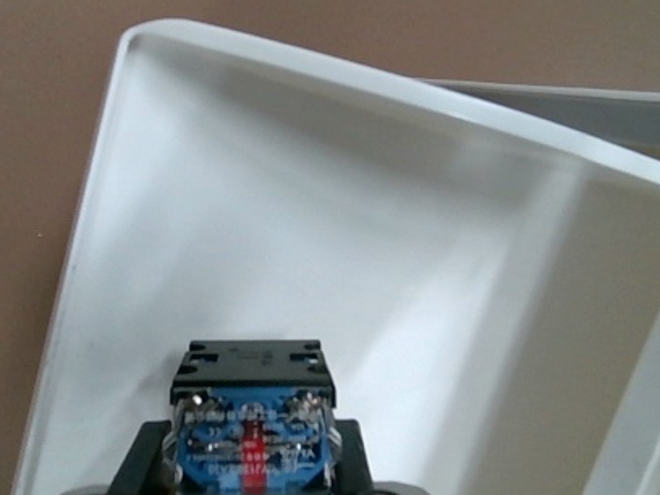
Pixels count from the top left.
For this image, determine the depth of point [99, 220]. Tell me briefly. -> In camera coordinates, point [99, 220] has a depth of 15.6 cm.
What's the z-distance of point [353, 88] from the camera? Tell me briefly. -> Along the camera's viewing axis, point [353, 88] is 12.2 cm out.
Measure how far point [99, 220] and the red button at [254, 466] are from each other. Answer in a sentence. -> The red button at [254, 466] lies at a distance from point [99, 220] of about 7.3 cm.
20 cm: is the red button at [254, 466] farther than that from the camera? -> No.
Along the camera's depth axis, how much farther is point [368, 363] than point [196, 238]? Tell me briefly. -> The range offset of point [368, 363] beyond point [196, 238] is 3.2 cm.
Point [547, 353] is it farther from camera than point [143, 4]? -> No.
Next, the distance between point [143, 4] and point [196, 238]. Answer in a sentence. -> In the real scene, point [143, 4] and point [196, 238] are separated by 15.8 cm, point to point.
